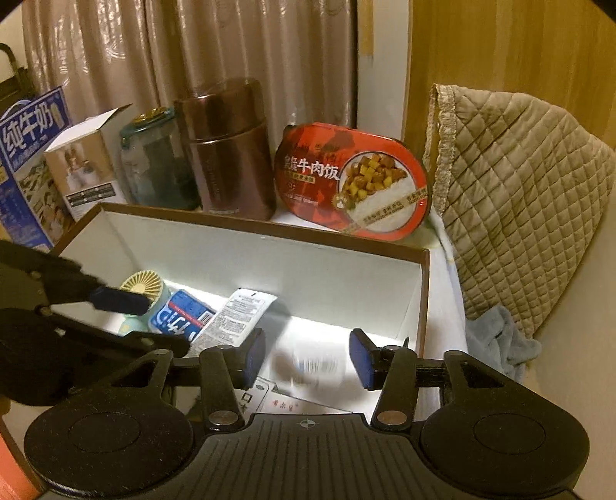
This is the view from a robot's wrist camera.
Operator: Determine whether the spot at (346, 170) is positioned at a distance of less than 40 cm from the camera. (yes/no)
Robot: Yes.
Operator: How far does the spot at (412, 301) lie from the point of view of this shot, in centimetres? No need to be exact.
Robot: 20
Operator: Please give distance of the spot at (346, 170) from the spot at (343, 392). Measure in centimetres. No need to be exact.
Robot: 24
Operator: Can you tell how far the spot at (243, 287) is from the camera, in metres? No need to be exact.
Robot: 0.27
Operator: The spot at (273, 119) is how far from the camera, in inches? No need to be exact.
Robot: 45
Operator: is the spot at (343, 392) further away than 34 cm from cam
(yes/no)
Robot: No.
